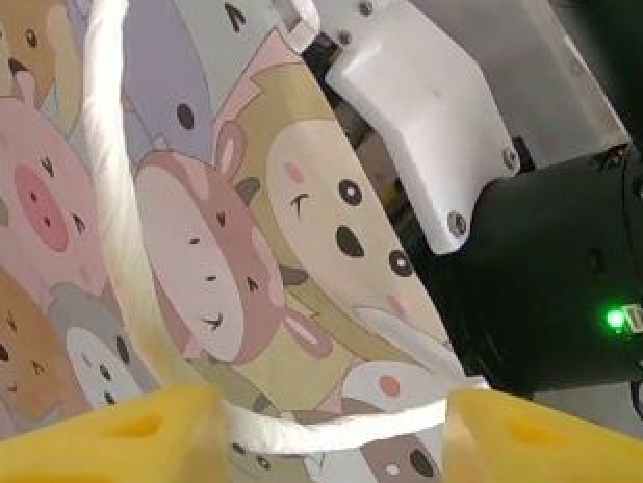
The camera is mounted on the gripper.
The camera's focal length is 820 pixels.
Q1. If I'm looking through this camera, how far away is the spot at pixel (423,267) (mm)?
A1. 195 mm

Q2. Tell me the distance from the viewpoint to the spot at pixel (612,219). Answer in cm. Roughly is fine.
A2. 18 cm

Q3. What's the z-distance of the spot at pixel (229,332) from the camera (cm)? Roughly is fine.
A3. 19 cm

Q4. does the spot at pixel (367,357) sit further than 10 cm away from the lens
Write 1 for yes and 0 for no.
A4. 1

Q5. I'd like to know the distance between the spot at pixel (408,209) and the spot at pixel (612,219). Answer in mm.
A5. 53 mm

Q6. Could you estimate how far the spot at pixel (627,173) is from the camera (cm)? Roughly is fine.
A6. 18 cm

